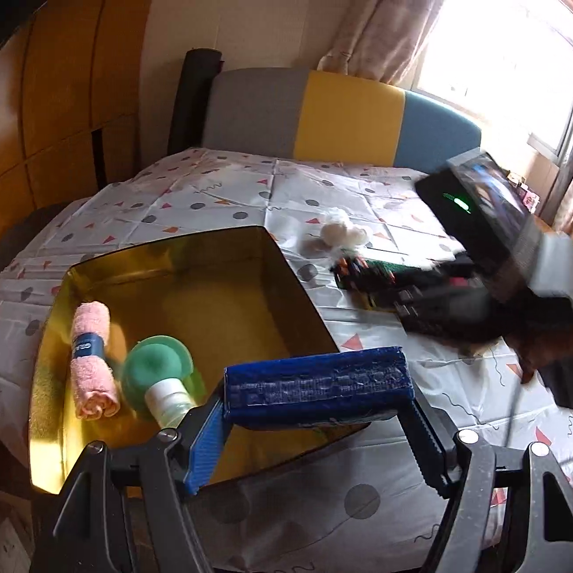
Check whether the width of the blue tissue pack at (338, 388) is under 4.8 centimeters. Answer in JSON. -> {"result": true}
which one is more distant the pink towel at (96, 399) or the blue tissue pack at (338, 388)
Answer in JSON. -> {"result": "pink towel"}
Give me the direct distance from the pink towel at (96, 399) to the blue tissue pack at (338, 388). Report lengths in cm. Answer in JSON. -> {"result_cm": 20.8}
